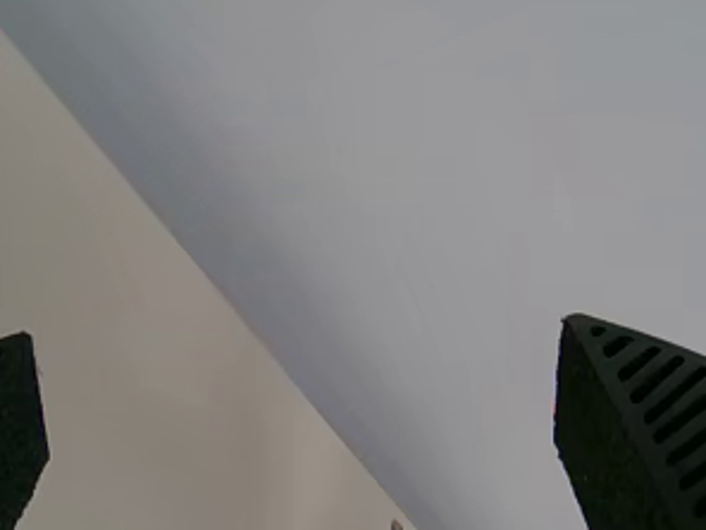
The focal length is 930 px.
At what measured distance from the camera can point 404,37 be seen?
46.5cm

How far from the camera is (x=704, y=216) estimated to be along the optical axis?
1.662ft

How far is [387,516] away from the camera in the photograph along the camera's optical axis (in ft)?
2.20

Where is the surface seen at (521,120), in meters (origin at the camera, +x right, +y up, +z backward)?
(0.087, 0.074, -0.486)

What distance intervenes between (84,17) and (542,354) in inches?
13.47

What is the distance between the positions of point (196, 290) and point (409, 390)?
194 mm

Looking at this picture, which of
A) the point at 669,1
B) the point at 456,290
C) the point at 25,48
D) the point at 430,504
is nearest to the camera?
the point at 669,1

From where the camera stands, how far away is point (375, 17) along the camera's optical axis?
18.11 inches

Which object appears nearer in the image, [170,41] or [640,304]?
[170,41]

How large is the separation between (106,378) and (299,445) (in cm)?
17.0

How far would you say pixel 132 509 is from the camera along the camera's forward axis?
0.45 m

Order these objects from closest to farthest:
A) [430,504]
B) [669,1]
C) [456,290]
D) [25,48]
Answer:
[669,1]
[25,48]
[456,290]
[430,504]

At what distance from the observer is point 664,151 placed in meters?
0.48

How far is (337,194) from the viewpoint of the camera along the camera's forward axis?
541mm

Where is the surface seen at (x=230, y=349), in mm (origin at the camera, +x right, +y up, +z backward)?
(-72, -50, -549)

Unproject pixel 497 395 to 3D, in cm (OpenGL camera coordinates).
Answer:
(10.1, -9.1, -64.6)

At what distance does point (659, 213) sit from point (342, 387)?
26.2 centimetres

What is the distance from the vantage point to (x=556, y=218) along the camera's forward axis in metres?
0.53

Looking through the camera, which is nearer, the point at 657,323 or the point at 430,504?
the point at 657,323

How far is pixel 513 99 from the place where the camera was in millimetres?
478

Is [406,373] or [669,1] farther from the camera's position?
[406,373]

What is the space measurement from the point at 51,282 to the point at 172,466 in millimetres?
117

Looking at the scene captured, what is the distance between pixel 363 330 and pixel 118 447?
0.692 feet
